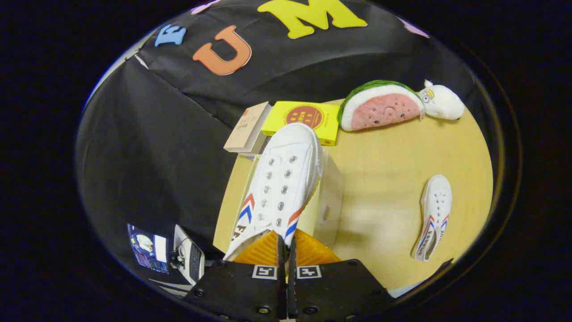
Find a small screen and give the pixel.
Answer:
(150, 248)

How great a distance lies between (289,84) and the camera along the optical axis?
21.19 inches

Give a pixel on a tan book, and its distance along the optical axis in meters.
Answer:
(248, 128), 0.511 meters

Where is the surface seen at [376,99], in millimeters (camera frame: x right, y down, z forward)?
(227, -197, 293)

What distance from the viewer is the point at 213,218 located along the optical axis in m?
0.880

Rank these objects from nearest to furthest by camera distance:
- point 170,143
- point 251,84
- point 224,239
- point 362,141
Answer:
point 362,141
point 224,239
point 251,84
point 170,143

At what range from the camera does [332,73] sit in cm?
44.1

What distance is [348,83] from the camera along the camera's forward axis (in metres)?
0.468

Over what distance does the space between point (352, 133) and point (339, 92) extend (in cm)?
26.1

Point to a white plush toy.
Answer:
(443,103)

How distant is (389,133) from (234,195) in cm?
64.6

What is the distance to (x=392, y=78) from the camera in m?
0.359

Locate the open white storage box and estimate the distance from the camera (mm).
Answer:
(329, 197), 254 mm

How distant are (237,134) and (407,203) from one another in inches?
24.29

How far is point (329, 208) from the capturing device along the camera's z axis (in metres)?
0.252

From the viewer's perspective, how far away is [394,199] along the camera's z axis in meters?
0.270

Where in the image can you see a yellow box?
(309, 119)

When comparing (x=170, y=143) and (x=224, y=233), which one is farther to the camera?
(x=170, y=143)

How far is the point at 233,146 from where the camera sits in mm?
510

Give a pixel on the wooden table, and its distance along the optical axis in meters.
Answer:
[380,179], 0.316 meters

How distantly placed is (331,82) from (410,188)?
526 mm

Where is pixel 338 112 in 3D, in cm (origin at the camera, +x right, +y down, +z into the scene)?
(15.4, -19.3, 41.2)

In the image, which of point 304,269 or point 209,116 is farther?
point 209,116
